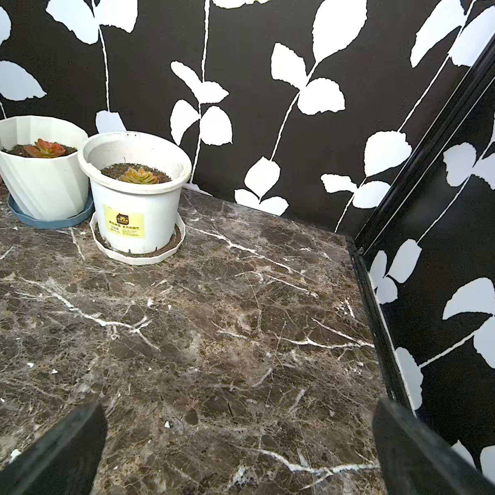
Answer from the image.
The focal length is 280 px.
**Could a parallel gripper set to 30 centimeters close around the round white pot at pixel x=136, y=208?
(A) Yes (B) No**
(A)

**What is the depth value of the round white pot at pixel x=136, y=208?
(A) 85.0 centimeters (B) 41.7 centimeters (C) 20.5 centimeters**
(B)

